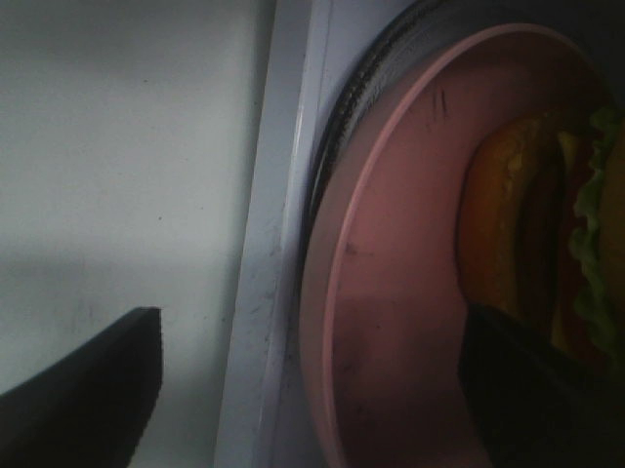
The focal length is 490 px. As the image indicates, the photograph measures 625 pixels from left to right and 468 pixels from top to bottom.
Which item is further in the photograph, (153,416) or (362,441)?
(153,416)

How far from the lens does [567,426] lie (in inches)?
3.08

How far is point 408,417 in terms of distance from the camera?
194mm

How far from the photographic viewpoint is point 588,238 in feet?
0.52

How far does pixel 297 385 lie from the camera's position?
17.9cm

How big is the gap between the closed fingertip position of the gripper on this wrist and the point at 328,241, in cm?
3.2

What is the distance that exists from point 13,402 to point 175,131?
13.6 cm

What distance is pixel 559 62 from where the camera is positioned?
0.21 m

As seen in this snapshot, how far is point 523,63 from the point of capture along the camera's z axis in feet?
0.67

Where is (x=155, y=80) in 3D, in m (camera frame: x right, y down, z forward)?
(-0.061, -0.053, 0.191)

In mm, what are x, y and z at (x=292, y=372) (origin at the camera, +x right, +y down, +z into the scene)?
(-7, 57, 177)

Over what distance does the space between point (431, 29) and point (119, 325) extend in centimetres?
16.0

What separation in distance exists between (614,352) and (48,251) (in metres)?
0.20

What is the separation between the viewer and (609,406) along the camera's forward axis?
0.07 meters

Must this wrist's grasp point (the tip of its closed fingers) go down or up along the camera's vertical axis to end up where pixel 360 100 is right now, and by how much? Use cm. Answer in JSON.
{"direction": "up", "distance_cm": 7.3}

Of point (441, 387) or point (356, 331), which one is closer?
point (356, 331)

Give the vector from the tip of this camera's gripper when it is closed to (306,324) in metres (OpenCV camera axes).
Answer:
(-0.002, 0.002, 0.028)

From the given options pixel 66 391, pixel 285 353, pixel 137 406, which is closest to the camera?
pixel 66 391

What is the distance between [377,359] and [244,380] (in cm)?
5.2

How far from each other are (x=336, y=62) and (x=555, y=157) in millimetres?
93

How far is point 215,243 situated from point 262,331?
0.05 metres

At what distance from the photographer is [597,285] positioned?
15.8 centimetres

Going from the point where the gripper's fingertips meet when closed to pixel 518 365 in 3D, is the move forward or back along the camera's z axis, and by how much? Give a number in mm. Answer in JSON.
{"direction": "back", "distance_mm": 26}

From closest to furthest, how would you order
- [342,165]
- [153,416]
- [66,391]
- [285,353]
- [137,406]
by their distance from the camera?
[66,391], [137,406], [342,165], [285,353], [153,416]

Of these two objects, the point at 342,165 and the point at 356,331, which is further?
the point at 356,331

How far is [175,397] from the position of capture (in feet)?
0.66

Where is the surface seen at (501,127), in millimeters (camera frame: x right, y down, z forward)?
(83, -39, 215)
